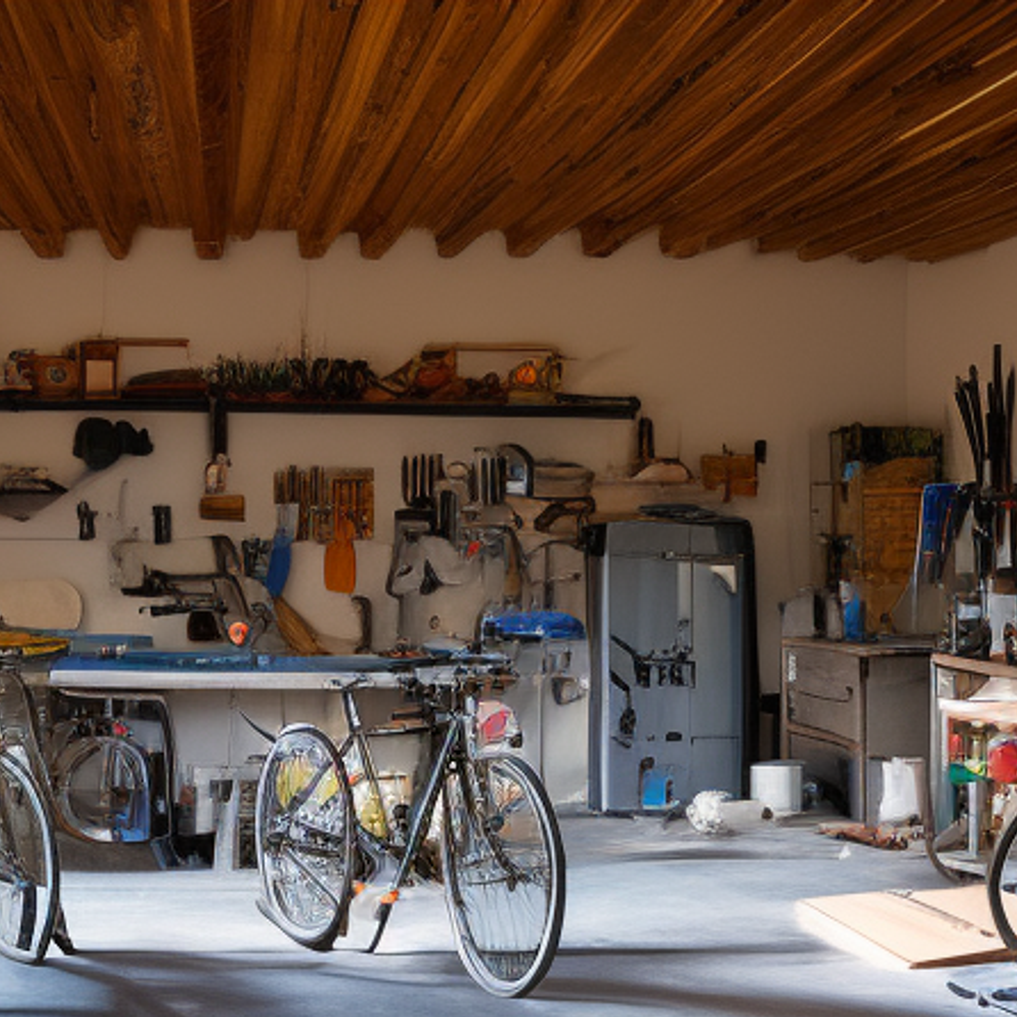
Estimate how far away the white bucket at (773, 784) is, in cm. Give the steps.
Edges: (776, 760), (776, 817)
Physical size: about 28.3 cm
Size in pixels = 817 - 760 = 57 px
Focal length: about 1460 px
Distance = focal length * physical size / size in pixels = 1460 * 28.3 / 57 = 724.9 cm
